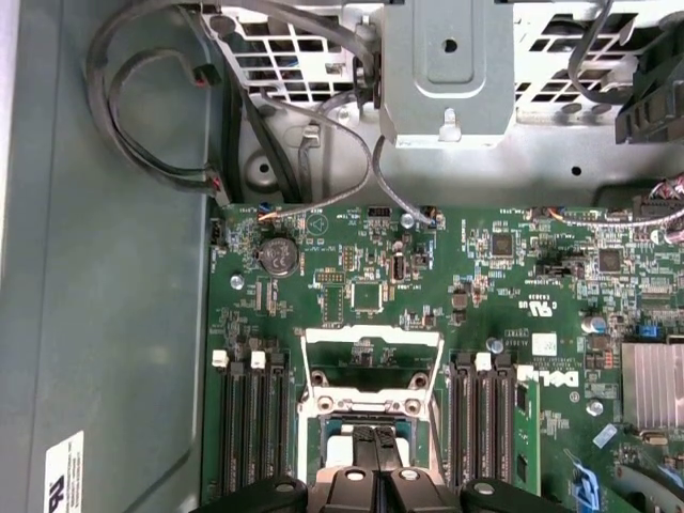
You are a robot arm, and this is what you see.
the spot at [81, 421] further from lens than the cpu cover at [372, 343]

no

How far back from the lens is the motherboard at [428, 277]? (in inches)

It's 9.2 inches away.

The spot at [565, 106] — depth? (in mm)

Maybe 246 millimetres.

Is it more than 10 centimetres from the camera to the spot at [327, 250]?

yes

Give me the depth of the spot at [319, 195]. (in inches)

That's 10.1 inches.

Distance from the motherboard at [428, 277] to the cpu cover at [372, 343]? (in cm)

Estimated: 4.8 centimetres.

